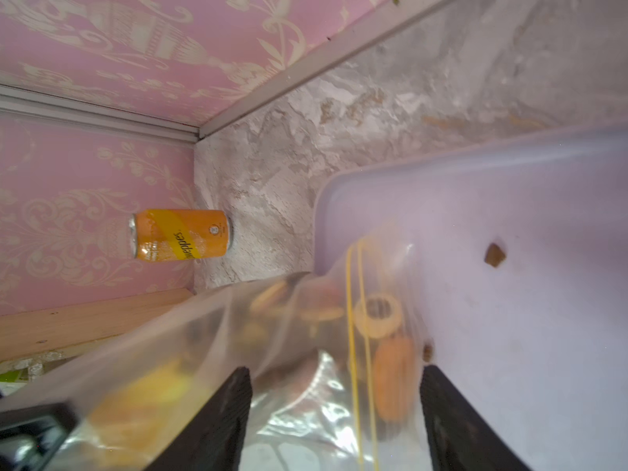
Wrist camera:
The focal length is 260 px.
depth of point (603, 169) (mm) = 93
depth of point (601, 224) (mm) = 94
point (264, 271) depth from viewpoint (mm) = 324
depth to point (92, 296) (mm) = 536
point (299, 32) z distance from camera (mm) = 239
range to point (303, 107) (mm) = 250
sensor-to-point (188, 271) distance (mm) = 616
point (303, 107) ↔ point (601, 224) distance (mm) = 225
